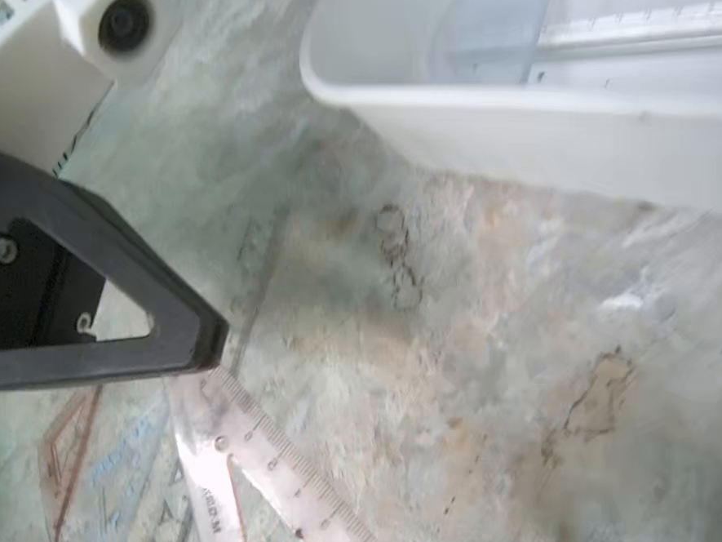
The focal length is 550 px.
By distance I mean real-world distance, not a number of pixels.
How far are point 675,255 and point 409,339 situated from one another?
9.1cm

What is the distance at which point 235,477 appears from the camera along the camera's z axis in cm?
23.7

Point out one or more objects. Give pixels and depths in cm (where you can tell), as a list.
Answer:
- storage box (644, 155)
- ruler (306, 510): 20.8 cm

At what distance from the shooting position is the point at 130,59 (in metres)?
0.197

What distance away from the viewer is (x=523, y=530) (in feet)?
0.535

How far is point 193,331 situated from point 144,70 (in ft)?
0.332

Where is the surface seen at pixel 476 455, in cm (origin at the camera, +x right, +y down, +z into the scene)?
(3.8, 5.7, 18.0)

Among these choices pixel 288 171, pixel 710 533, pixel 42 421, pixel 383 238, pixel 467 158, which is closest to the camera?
pixel 710 533

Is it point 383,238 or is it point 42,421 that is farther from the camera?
point 42,421

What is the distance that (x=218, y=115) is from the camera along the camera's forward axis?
0.382 metres

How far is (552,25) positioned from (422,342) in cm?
13.1

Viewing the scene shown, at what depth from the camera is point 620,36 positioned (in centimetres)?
21.0

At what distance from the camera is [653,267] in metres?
0.173

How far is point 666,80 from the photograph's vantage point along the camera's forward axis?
0.193 metres

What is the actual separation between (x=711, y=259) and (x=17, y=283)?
0.208 meters

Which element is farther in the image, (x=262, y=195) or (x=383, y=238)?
(x=262, y=195)

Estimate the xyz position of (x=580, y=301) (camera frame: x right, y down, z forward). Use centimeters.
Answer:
(7.1, 1.0, 18.2)

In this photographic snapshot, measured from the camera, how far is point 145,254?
15.9cm
